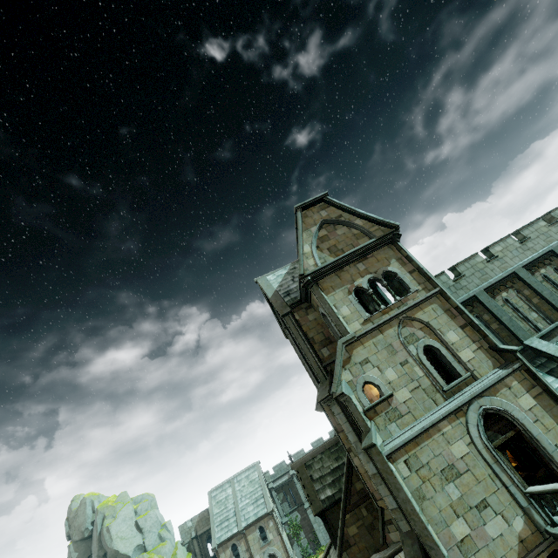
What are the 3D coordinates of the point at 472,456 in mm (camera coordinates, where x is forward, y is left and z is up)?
(10898, -7544, -6931)

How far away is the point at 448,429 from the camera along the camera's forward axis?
449 inches

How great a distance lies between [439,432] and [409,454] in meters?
1.59

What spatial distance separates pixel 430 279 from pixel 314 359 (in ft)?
25.0

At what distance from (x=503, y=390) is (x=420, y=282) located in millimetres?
5883

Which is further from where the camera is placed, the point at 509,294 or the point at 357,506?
the point at 357,506

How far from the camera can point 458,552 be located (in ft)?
31.5

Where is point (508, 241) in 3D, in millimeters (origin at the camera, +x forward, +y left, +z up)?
(18438, -15182, 2506)

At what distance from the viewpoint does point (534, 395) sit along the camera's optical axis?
11.7 metres

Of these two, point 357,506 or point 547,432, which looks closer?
point 547,432

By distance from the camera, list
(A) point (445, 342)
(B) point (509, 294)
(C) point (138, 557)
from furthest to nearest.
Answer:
(C) point (138, 557) → (B) point (509, 294) → (A) point (445, 342)

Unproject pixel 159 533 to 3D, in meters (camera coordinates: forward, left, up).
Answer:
(40.06, 17.21, -36.49)

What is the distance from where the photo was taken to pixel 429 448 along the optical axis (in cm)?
1115

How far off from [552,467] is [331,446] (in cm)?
1421

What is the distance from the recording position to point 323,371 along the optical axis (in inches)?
603

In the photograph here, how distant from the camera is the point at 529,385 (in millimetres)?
11922

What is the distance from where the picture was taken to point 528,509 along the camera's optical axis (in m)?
9.93

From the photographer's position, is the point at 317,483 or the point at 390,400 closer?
the point at 390,400

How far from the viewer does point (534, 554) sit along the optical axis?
9328 mm

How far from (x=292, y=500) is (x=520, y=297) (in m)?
42.9

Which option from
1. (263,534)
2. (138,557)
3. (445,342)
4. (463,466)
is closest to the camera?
(463,466)

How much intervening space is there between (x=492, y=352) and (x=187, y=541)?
5031cm

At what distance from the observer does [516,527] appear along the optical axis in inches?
385
